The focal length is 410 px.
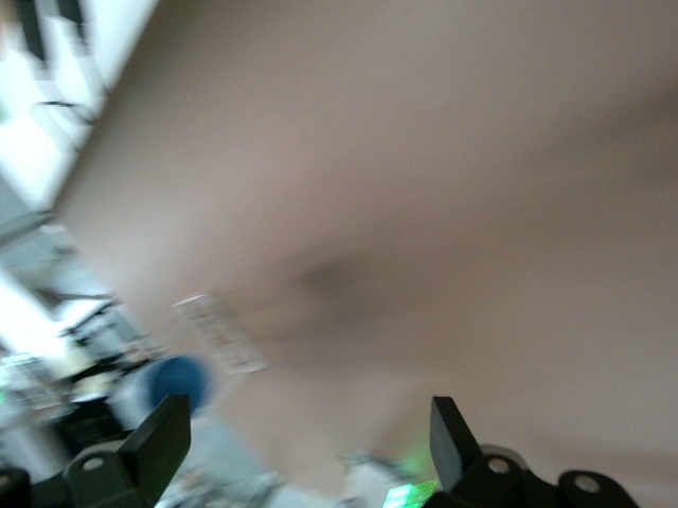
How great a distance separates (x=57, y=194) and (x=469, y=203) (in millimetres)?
1074

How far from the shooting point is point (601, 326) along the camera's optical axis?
0.464m

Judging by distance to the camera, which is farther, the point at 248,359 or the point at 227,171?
the point at 248,359

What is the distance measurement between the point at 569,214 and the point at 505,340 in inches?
8.25

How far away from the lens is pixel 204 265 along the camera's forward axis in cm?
86.2

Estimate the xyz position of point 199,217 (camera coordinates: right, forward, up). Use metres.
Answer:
(-0.267, 0.769, 0.072)

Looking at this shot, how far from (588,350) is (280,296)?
50.6cm

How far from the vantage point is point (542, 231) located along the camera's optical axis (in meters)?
0.437

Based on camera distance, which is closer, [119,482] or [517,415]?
[119,482]

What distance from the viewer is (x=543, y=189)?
0.412m

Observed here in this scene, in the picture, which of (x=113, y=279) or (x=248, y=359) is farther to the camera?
(x=113, y=279)

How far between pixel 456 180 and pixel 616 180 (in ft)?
0.495

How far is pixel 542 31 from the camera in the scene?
0.338 meters

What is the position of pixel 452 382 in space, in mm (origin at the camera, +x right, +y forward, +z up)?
(179, 658, -205)

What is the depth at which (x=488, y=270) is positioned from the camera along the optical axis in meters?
0.503

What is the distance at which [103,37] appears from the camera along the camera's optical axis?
0.628 meters

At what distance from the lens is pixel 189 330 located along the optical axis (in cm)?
110.9
